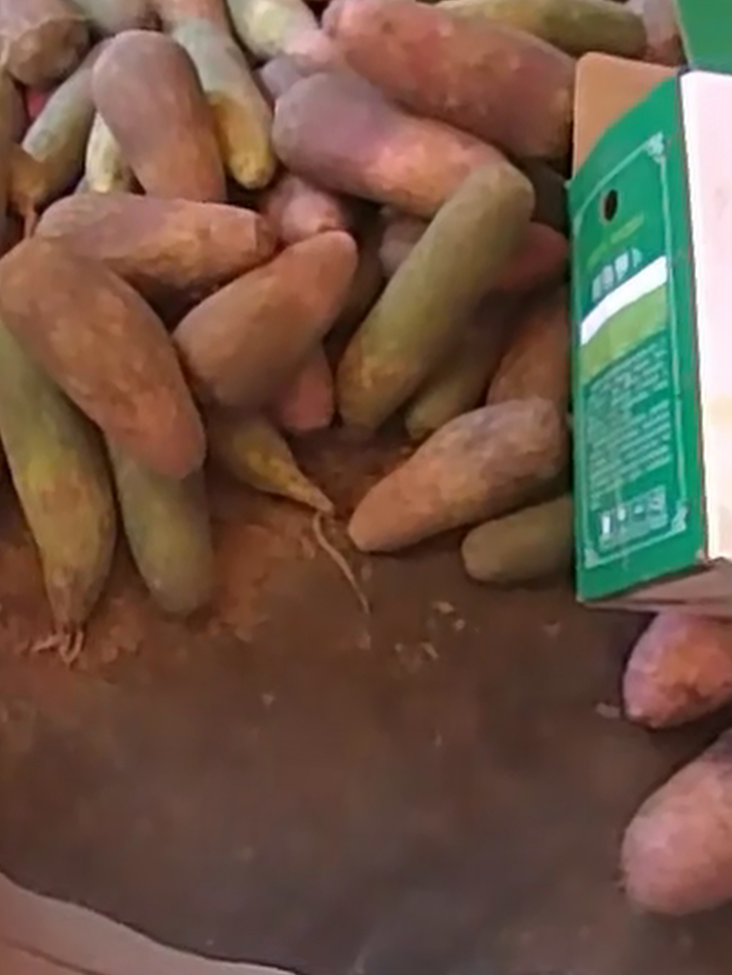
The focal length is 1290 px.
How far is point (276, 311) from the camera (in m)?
0.81
